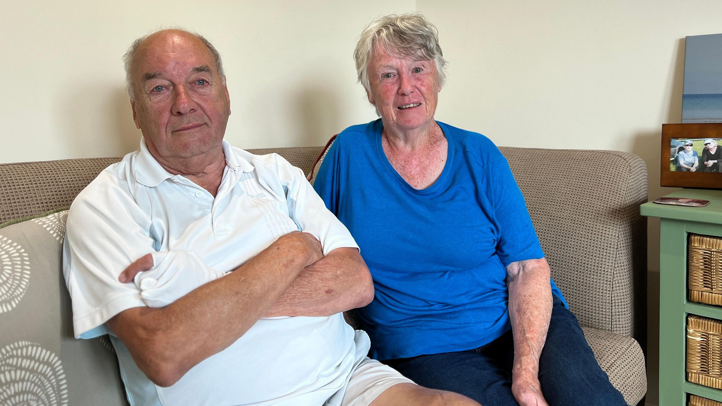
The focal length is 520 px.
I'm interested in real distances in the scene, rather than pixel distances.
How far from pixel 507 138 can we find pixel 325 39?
0.91m

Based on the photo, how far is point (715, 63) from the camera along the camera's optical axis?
1745 millimetres

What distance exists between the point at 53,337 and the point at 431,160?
101 cm

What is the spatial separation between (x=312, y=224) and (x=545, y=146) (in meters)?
1.34

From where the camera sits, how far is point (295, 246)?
113 cm

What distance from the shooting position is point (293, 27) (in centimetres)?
206

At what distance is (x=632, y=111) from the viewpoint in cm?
197

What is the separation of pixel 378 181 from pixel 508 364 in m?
0.60

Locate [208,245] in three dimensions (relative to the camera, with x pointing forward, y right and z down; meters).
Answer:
(1.12, -0.33, 0.09)

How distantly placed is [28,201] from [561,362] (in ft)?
4.21

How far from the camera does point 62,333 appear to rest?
1.00m

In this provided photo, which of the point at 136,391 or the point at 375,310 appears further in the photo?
the point at 375,310

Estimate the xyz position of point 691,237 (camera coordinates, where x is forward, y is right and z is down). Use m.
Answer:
(1.45, 0.93, 0.10)

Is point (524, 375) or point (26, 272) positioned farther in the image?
point (524, 375)

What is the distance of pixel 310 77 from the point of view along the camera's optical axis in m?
2.14

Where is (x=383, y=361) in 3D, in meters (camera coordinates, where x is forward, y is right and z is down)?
(1.45, 0.06, 0.44)

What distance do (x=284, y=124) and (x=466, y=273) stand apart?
1.00 m

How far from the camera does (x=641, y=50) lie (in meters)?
1.92

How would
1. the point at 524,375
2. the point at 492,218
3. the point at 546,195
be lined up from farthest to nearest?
the point at 546,195 > the point at 492,218 > the point at 524,375

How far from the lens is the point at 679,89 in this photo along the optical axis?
1.85 metres

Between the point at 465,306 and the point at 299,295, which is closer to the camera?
the point at 299,295

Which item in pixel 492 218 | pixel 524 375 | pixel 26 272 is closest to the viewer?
pixel 26 272

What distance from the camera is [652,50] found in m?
1.89
